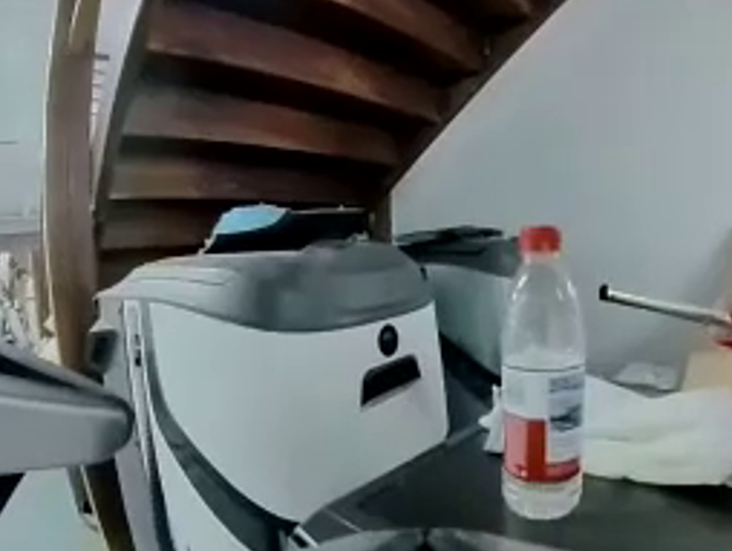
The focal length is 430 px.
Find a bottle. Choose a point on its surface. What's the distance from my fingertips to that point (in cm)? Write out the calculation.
Where the fingertips would meet: at (399, 528), depth ~ 10.7 cm
Bottle: at (546, 350), depth ~ 30.3 cm
Ahead = object depth - fingertip depth = 30.3 - 10.7 = 19.6 cm
Right of the fingertips ~ 9.2 cm
Down from the fingertips ~ -3.4 cm
Distance = sqrt(ahead**2 + right**2 + down**2) = sqrt(19.6**2 + 9.2**2 + (-3.4)**2) = 21.9 cm
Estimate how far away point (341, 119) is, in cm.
159.8
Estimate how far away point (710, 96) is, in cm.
117.8
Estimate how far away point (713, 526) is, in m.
0.286
